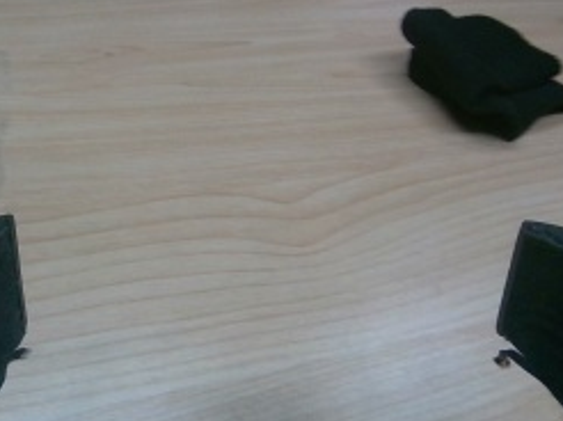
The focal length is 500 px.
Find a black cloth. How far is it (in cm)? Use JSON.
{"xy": [479, 65], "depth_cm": 25.9}
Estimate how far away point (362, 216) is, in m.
0.206
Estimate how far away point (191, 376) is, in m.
0.148
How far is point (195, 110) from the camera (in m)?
0.261
